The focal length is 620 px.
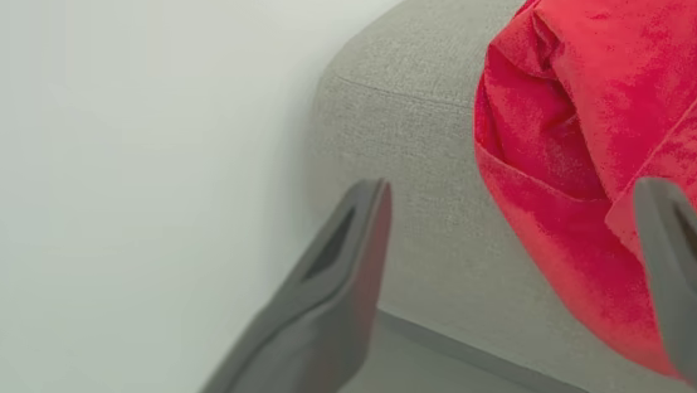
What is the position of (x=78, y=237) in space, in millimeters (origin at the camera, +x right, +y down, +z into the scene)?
(-175, 25, 478)

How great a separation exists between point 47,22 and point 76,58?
0.028m

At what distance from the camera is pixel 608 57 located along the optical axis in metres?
0.304

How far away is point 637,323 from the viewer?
1.019ft

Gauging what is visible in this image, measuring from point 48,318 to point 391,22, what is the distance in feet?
1.065

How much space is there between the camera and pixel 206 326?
0.595m

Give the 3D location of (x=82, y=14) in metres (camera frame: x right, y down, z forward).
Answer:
(-0.163, -0.115, 0.425)

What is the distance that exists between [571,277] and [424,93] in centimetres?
17.4

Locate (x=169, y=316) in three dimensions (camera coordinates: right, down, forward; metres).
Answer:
(-0.136, 0.093, 0.560)

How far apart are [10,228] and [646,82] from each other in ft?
1.283

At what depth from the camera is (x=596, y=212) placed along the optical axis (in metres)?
0.323

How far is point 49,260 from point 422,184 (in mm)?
246

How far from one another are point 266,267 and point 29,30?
0.966 ft

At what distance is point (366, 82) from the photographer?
47.8cm

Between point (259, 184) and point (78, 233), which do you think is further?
point (259, 184)

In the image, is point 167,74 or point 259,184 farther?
point 259,184

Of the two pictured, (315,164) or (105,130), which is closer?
(105,130)

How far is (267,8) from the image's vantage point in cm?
52.2

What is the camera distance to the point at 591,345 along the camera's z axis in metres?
0.421

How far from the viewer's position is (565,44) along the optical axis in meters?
0.319

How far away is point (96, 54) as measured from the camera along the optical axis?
0.441 metres
